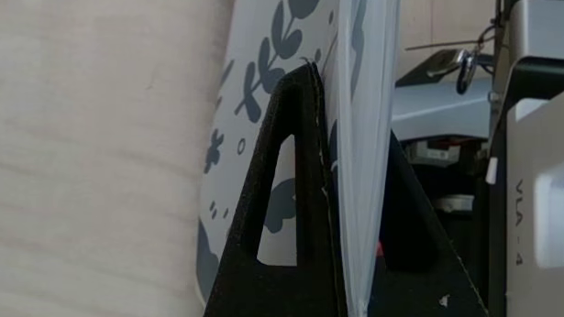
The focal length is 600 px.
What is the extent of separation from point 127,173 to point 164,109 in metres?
0.035

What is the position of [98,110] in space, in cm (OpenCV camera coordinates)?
(-8.7, -2.3, 27.8)

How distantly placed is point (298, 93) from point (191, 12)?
200 mm

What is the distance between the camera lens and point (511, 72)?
1.541 feet

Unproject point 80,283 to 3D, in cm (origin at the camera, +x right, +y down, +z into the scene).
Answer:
(-8.8, 5.4, 26.3)

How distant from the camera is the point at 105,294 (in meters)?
0.263

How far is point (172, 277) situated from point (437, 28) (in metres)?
0.978

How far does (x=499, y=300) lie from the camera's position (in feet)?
1.518

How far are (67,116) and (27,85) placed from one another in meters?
0.026

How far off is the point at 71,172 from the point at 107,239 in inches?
1.39

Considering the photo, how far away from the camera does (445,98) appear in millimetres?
831

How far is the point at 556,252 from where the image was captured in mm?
404

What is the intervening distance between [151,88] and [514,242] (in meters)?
0.295

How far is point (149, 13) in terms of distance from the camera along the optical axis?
0.290m

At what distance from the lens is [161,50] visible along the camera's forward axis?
287 mm

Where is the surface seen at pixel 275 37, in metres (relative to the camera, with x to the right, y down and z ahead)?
(-0.002, -0.031, 0.149)

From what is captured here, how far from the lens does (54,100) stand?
0.912 feet

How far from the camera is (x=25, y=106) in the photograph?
27.7cm
